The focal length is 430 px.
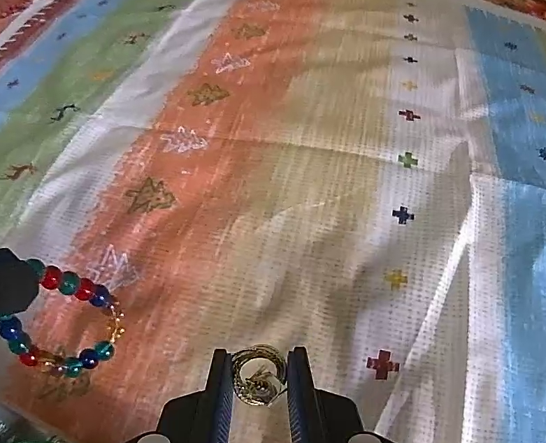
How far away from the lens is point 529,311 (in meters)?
0.249

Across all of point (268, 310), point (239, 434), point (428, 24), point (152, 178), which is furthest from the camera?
point (428, 24)

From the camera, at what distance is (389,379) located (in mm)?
228

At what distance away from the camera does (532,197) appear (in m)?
0.305

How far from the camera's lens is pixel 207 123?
0.373m

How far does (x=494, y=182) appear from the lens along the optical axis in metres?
0.315

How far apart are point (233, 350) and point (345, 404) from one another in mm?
157

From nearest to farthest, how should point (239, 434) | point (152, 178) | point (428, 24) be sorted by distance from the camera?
point (239, 434) → point (152, 178) → point (428, 24)

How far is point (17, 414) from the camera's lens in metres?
0.159

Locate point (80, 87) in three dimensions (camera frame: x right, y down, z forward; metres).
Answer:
(-0.208, -0.150, 0.420)

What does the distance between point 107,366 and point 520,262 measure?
0.287m

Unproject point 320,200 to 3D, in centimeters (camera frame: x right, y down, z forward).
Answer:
(3.4, -1.5, 31.1)

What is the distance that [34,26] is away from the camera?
0.548 m

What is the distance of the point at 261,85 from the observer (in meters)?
0.404

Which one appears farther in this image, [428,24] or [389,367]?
[428,24]

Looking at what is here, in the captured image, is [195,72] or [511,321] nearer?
[511,321]

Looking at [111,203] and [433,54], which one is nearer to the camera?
[111,203]

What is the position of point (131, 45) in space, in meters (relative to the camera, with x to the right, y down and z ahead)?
(-0.169, -0.216, 0.472)

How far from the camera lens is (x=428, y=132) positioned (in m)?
0.354

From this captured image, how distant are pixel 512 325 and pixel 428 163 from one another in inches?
5.75

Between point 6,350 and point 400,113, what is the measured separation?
0.369 m

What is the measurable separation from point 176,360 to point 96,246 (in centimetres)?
11.0

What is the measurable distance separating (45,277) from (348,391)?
0.169 m
